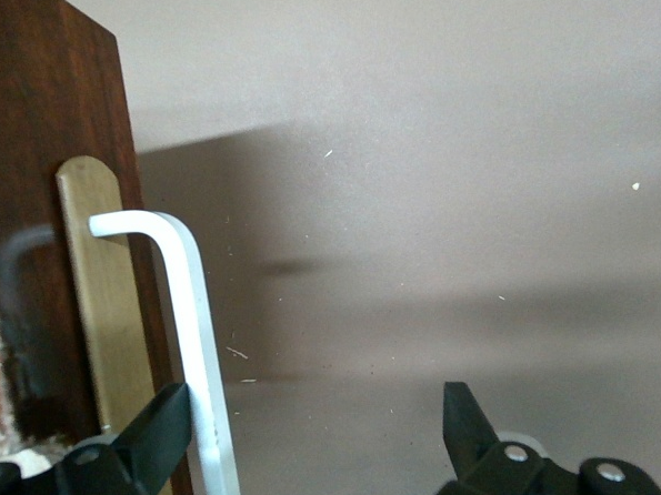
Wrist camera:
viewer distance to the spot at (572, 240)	26.0 centimetres
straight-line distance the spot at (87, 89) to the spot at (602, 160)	27.0 centimetres
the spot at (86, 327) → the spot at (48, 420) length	2.9 centimetres
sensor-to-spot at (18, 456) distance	11.8 centimetres
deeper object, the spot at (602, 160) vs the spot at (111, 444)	the spot at (602, 160)
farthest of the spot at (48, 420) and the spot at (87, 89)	the spot at (87, 89)
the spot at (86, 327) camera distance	14.2 centimetres
